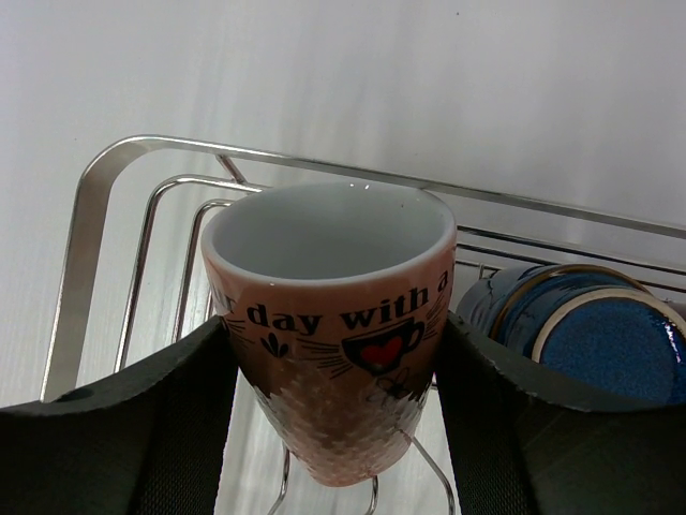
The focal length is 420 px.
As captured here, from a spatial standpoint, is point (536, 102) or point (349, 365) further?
point (536, 102)

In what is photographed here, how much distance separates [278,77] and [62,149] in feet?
0.431

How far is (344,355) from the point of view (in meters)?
0.096

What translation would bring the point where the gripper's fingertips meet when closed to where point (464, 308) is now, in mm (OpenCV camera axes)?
(62, 4, 55)

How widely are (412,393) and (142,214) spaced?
0.210m

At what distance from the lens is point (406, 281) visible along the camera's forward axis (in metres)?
0.091

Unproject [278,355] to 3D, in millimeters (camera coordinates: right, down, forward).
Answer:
(-15, 23, 98)

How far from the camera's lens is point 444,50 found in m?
0.227

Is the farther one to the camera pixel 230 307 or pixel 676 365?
pixel 676 365

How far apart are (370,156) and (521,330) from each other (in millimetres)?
128

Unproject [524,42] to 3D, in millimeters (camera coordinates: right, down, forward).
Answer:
(100, -117, 225)

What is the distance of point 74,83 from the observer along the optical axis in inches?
9.40

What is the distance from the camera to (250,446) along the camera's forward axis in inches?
2.52

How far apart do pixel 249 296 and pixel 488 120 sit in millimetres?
186

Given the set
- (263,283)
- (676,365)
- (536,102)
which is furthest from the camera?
(536,102)

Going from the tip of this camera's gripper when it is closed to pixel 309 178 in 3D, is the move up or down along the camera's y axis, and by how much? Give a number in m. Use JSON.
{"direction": "up", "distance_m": 0.065}

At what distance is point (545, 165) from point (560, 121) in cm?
2.5

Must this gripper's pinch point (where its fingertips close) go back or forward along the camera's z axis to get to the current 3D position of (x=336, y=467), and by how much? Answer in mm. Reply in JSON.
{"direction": "back", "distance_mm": 21}

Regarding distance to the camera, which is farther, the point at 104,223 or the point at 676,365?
the point at 104,223

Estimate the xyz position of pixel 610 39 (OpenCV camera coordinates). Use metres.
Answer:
(0.145, -0.118, 0.224)

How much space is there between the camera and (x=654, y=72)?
0.725 feet

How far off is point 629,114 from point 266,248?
21.2cm

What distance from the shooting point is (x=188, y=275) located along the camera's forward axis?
0.235m

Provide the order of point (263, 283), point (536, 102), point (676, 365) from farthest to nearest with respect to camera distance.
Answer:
point (536, 102) → point (676, 365) → point (263, 283)

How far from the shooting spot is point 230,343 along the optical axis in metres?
0.116

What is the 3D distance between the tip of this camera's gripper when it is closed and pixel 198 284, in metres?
0.116

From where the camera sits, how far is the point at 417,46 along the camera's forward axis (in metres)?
0.228
